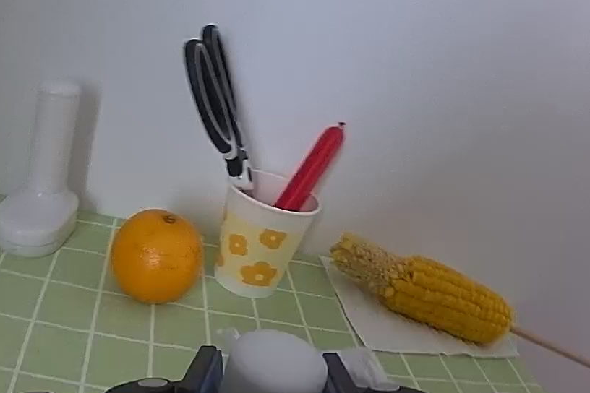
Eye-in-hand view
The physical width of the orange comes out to 6.3 centimeters.
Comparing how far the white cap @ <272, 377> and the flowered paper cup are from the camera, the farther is the flowered paper cup.
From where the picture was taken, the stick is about 61.0 centimeters away.
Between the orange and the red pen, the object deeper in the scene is the red pen.
